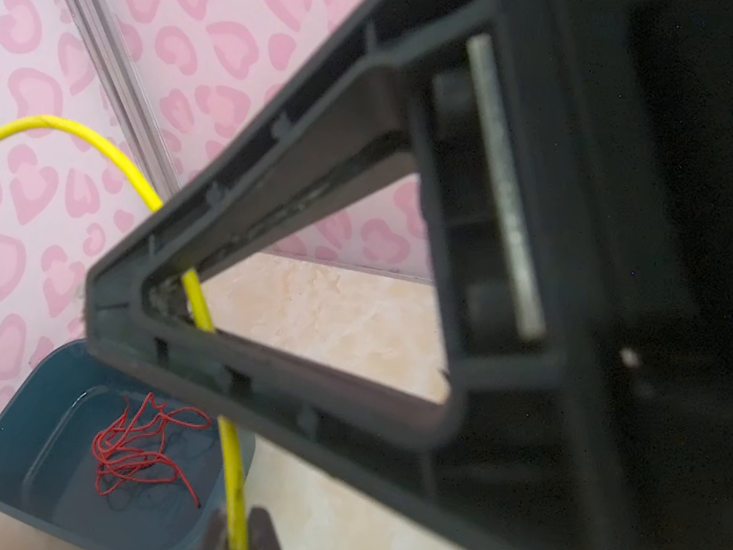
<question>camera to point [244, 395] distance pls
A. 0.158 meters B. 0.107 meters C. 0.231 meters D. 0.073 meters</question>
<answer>D</answer>
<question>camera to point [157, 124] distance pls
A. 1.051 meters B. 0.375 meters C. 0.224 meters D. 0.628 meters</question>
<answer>D</answer>
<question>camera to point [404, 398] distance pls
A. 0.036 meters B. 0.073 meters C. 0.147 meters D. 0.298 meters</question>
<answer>B</answer>
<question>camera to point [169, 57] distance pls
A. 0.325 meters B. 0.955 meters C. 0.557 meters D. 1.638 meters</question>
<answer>C</answer>
